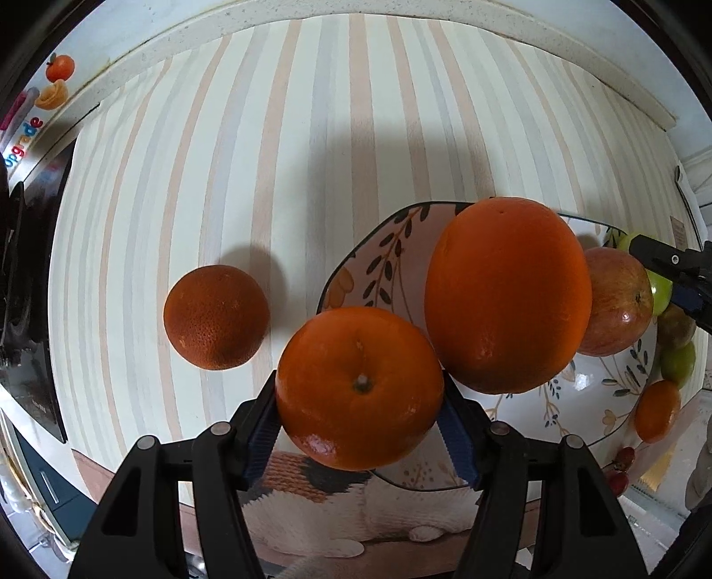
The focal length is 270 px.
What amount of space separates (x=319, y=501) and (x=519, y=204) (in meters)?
0.20

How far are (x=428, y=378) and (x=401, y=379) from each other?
0.01 m

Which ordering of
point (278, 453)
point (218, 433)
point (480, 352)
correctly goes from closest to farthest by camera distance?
point (218, 433), point (480, 352), point (278, 453)

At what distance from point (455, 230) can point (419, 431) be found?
2.95 inches

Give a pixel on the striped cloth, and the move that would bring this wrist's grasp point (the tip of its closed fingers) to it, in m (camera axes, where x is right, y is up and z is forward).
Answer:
(311, 156), offset (-0.030, 0.129, 0.026)

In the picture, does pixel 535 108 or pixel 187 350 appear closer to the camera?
pixel 187 350

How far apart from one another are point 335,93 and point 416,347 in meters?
0.19

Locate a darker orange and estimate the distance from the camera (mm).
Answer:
(217, 317), 107 mm

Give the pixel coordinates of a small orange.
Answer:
[658, 411]

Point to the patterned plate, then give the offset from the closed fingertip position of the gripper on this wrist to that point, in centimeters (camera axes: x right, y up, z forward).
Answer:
(578, 401), offset (16.1, -3.7, 1.0)

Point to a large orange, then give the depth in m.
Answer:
(507,293), 0.080 m

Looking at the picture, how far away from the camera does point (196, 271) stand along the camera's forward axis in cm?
11.4

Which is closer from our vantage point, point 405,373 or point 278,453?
point 405,373

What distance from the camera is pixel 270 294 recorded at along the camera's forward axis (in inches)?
6.06

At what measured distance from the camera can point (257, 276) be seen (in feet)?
0.51

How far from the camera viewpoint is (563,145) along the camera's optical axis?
157mm

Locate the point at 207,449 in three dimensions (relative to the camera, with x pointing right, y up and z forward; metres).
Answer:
(-0.042, -0.041, 0.060)

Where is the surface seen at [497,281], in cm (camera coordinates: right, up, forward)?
(4.6, 0.7, 8.1)

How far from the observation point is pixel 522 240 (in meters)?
0.08

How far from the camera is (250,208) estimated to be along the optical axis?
0.16 meters

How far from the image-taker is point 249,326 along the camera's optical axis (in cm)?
11.9

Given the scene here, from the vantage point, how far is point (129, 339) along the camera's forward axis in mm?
153
